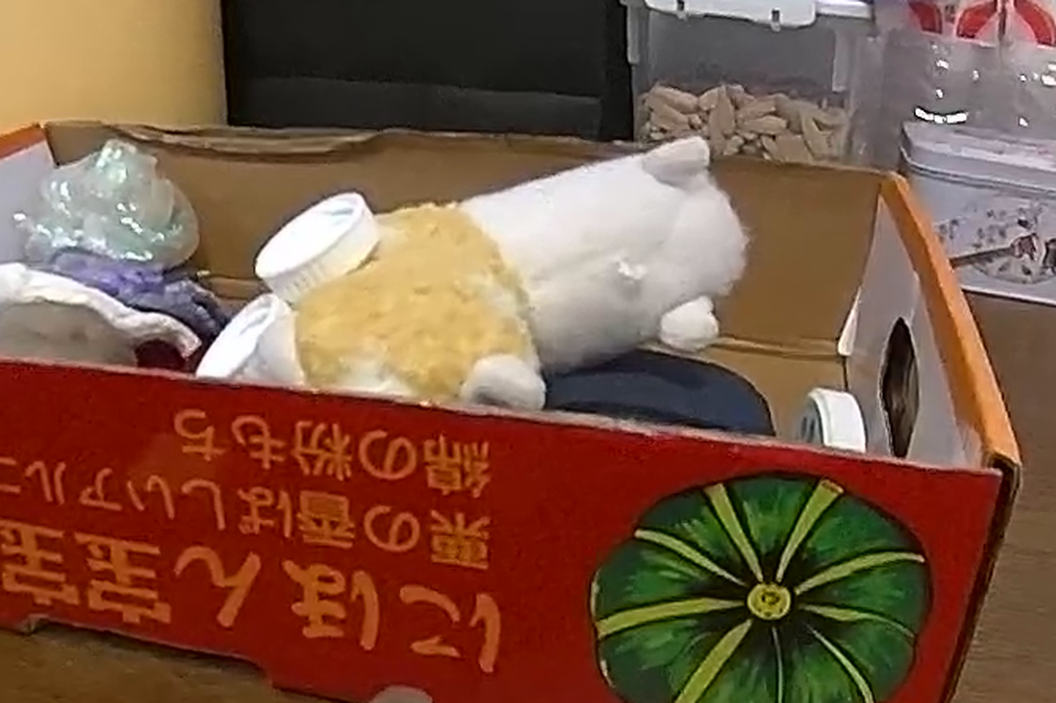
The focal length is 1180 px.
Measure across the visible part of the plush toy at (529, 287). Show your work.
Actual size ≈ 13.0 cm
Edges: (223, 336), (745, 253)
Size in the image = sqrt((745 - 223)^2 + (336 - 253)^2) = 529 px
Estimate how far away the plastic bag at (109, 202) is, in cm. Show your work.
Actual size ≈ 5.6 cm
Edges: (38, 202), (189, 202)
Size in the image = 189 - 38 = 151 px
Distance = focal length * actual size / size in the image = 1180 * 5.6 / 151 = 43.8 cm
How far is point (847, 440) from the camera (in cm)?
25.5
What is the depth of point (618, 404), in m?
0.27
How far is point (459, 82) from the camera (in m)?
0.54
